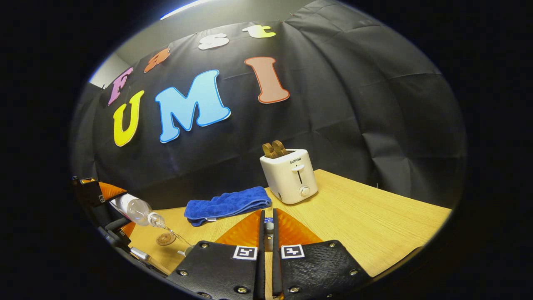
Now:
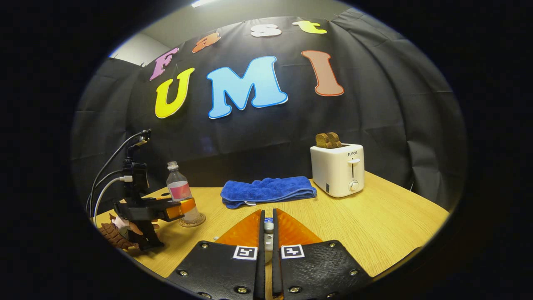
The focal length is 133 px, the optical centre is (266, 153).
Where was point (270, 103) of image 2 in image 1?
[213, 120]
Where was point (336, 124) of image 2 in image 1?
[285, 129]
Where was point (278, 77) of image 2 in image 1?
[220, 91]
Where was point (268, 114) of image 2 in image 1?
[214, 131]
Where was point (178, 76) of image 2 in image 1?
[130, 101]
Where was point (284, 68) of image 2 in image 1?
[227, 81]
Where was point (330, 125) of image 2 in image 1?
[279, 131]
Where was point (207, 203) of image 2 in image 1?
[176, 223]
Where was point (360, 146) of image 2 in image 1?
[304, 151]
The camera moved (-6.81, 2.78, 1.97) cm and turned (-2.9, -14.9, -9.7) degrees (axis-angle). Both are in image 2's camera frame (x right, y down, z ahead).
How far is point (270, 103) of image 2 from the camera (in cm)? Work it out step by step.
In image 1: (213, 120)
Lens distortion: too large to triangulate
Depth by eye: about 55.1 cm
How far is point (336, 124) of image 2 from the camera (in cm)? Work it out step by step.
In image 1: (285, 129)
Lens distortion: too large to triangulate
Depth by eye: about 55.3 cm
